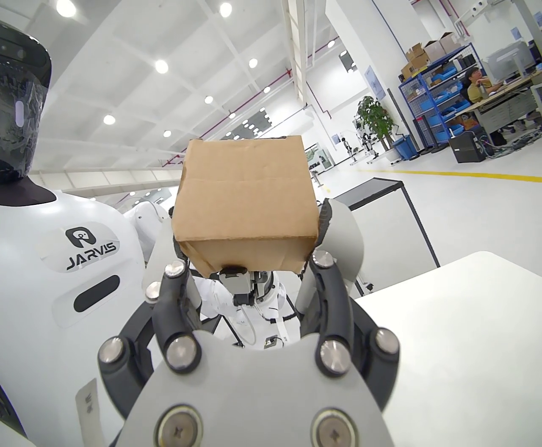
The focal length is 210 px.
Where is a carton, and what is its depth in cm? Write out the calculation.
Location: (246, 199)
Opposite edges: (175, 209), (316, 204)
Size in the image = sqrt((316 - 175)**2 + (209 - 204)**2) = 141 px
Real size ~ 7.2 cm
Depth = focal length * real size / size in the image = 210 * 7.2 / 141 = 10.7 cm
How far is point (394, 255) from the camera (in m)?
0.938
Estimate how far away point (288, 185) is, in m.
0.111
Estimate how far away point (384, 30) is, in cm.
368.8
